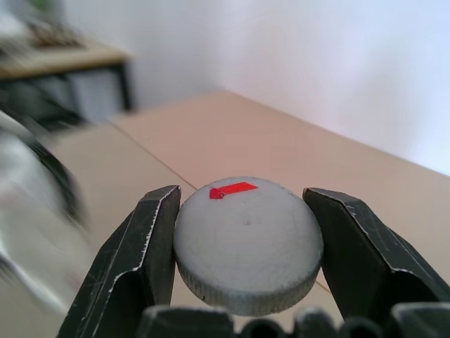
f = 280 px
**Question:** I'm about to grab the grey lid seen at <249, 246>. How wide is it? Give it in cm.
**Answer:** Approximately 4 centimetres.

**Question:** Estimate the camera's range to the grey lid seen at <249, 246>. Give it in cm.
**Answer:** Approximately 8 centimetres.

